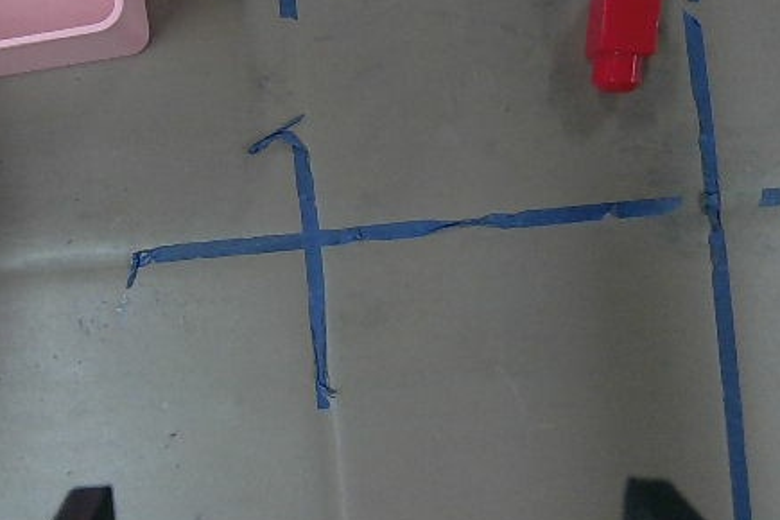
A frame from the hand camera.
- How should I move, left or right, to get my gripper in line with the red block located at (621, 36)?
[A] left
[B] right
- B
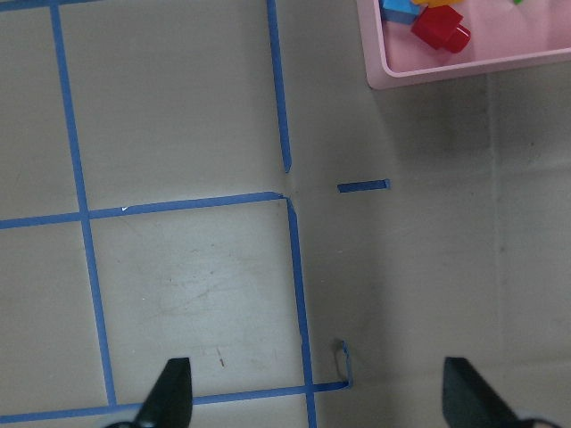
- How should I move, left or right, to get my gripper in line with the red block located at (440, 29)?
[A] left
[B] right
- B
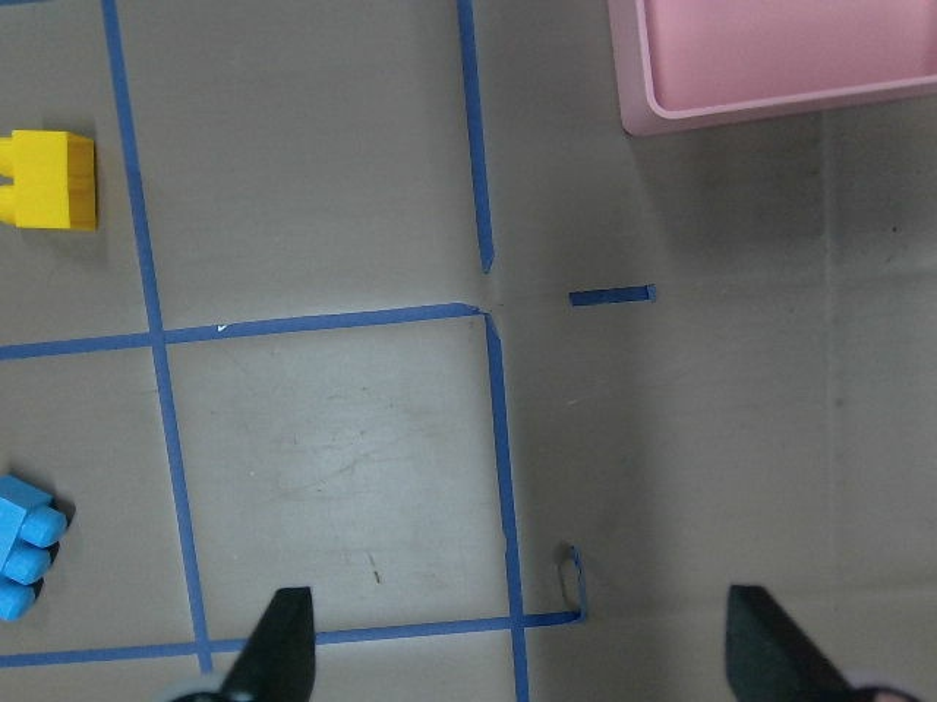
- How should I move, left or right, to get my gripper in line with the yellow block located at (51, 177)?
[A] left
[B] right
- A
